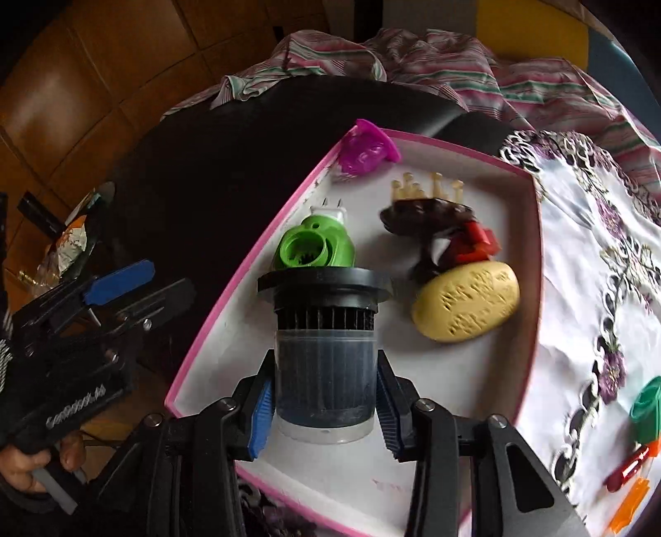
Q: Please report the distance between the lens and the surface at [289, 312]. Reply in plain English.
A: From the viewpoint of this photo, the surface at [289, 312] is 96 mm away.
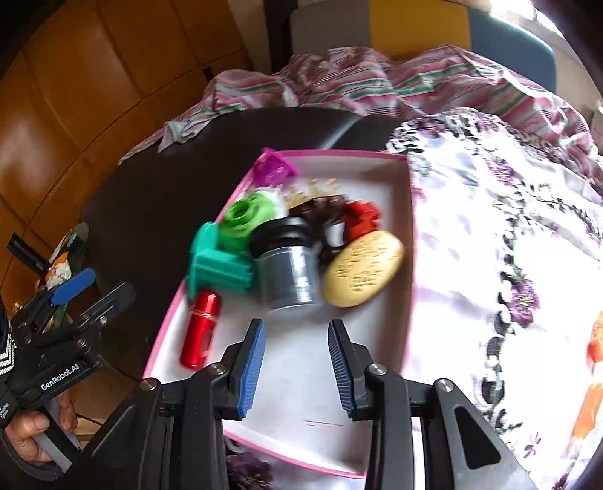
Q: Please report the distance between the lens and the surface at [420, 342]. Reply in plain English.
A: From the viewpoint of this photo, the surface at [420, 342] is 155 mm away.
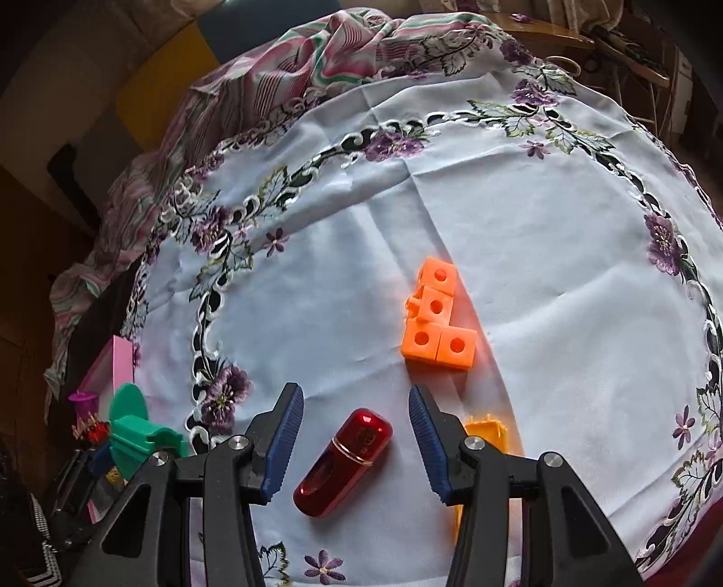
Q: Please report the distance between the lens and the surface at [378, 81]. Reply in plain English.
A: From the viewpoint of this photo, the surface at [378, 81] is 271 mm away.
